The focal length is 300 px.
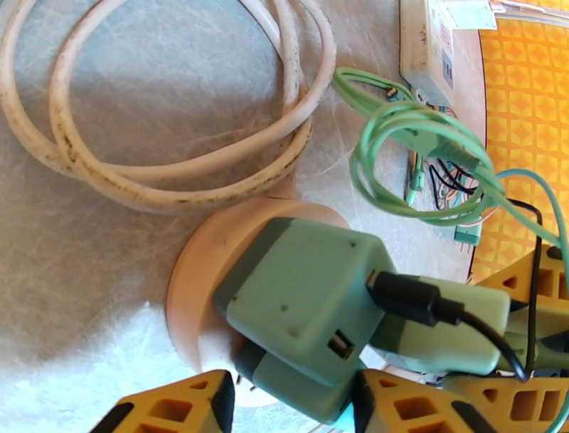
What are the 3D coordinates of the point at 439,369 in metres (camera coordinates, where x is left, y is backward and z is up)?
(-0.047, -0.075, -0.043)

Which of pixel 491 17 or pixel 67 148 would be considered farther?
pixel 491 17

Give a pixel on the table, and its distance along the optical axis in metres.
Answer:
(86, 300), 0.090 metres

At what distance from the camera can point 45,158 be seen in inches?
2.66

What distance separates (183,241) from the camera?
0.116m

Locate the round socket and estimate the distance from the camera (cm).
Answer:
(195, 285), 10.0 cm

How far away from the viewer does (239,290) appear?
85mm

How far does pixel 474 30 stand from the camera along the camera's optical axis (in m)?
0.448

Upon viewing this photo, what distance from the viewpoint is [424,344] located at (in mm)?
75

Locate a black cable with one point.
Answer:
[405,300]

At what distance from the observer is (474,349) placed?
0.211ft

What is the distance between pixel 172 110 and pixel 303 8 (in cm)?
9.7

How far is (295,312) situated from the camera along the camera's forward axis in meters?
0.070

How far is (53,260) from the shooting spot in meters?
0.079

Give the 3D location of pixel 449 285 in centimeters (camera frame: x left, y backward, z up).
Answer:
(-4.8, -7.8, -1.7)

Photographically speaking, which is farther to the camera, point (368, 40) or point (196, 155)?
point (368, 40)

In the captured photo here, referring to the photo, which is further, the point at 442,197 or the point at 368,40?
the point at 442,197

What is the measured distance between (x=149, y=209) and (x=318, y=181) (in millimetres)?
106

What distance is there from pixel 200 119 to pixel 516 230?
2.461 ft

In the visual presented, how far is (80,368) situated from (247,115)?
13.2 cm
